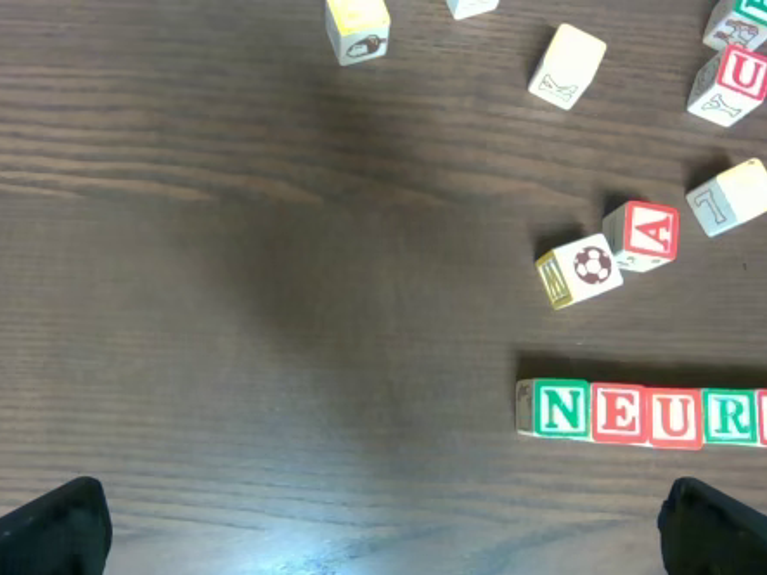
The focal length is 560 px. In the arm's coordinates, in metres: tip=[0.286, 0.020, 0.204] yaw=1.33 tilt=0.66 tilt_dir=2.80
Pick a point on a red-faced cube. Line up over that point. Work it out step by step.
Red-faced cube: at (643, 224)
Spot straight below the gripper: (345, 452)
Gap right in the picture ≈ 0.158 m
Gap up in the picture ≈ 0.123 m
Picture right, in the arm's axes = (cos(yaw), sin(yaw)) = (cos(1.33), sin(1.33)) = (0.238, 0.971)
Picture up, in the arm's axes = (-sin(yaw), cos(yaw)) = (-0.971, 0.238)
Move = gap right * picture right + gap up * picture up = 0.158 * (0.238, 0.971) + 0.123 * (-0.971, 0.238) = (-0.082, 0.183) m
New position = tip + move = (0.286, 0.020) + (-0.082, 0.183) = (0.204, 0.203) m
Distance to move = sqrt((-0.082)^2 + 0.183^2) = 0.201 m
Lined up before the move (within 0.02 m)? 0.201 >= 0.02, so no
